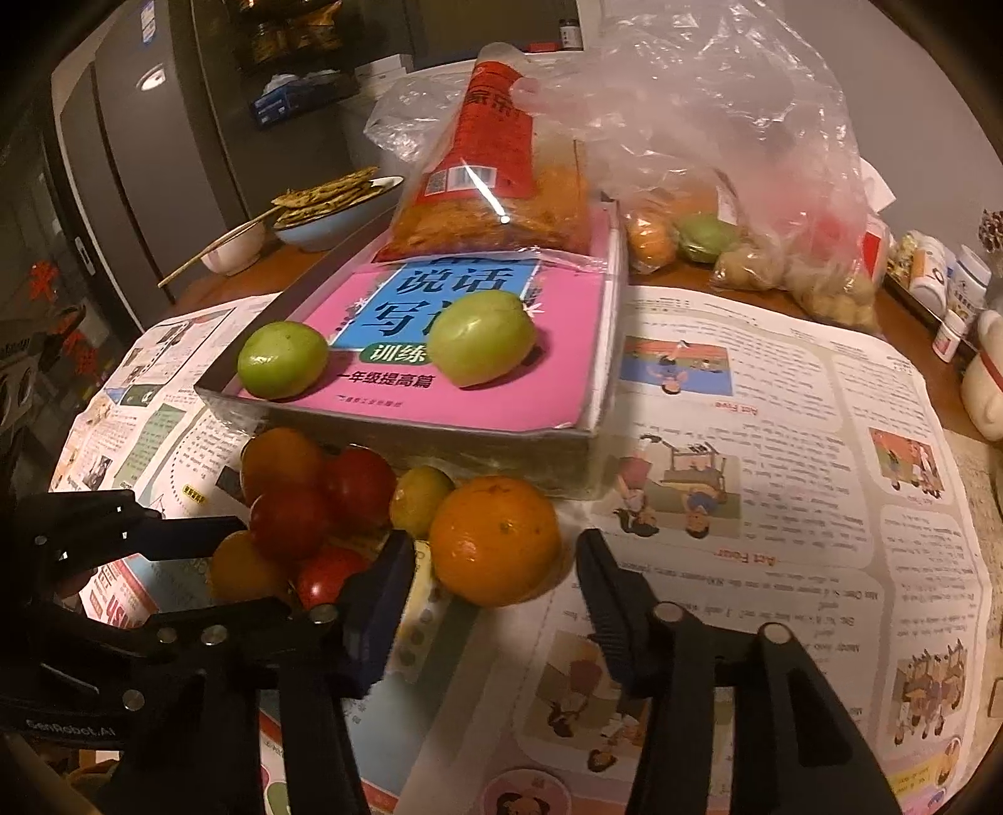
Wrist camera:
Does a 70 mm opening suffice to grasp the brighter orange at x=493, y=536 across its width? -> Yes
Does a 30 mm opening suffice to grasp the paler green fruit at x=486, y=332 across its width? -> No
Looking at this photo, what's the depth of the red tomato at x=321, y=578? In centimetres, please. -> That's 11 cm.
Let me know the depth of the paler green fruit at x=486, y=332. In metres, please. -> I'd estimate 0.15 m.
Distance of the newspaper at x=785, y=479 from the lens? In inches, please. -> 5 in from the camera.
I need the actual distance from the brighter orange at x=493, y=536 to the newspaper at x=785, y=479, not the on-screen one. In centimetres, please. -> Close to 13 cm.
